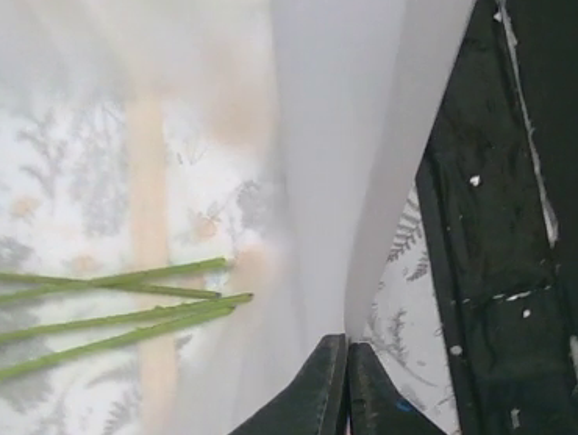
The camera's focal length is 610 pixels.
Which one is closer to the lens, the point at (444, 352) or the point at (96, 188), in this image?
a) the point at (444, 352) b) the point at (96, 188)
a
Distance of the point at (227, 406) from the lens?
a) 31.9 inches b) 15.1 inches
b
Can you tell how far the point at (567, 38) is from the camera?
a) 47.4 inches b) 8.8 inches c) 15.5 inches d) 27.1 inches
c
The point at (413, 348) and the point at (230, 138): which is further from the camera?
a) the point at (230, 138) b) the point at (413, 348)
a
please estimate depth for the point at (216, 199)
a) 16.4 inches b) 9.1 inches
a
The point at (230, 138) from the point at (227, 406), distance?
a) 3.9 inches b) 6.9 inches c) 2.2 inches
b
